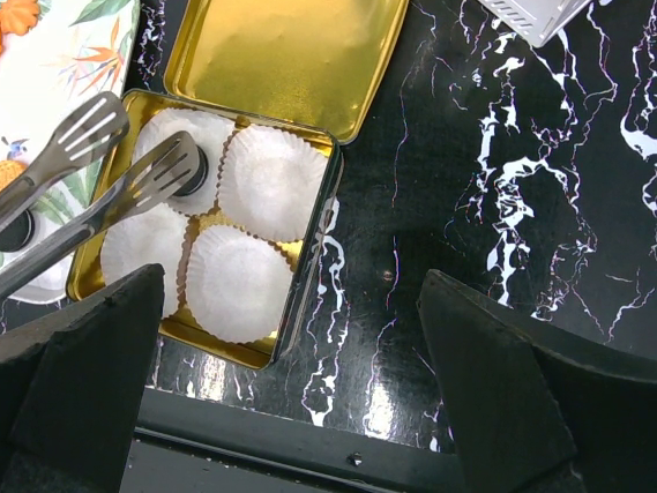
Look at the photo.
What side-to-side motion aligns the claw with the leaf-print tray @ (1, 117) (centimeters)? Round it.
The left/right displacement of the leaf-print tray @ (1, 117) relative to the tool tip is 27 centimeters to the left.
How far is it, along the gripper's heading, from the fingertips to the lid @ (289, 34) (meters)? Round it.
Depth-wise, along the approach, the lid @ (289, 34) lies in front of the fingers by 0.27 meters.
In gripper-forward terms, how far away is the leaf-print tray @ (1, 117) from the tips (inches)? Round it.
Along the gripper's pointing direction, the leaf-print tray @ (1, 117) lies ahead of the fingertips by 10 inches.
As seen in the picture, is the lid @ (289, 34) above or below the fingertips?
The lid @ (289, 34) appears above the fingertips in the picture.
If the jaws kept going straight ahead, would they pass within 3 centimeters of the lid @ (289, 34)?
no
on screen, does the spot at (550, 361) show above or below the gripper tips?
In the image, the spot at (550, 361) is below the gripper tips.
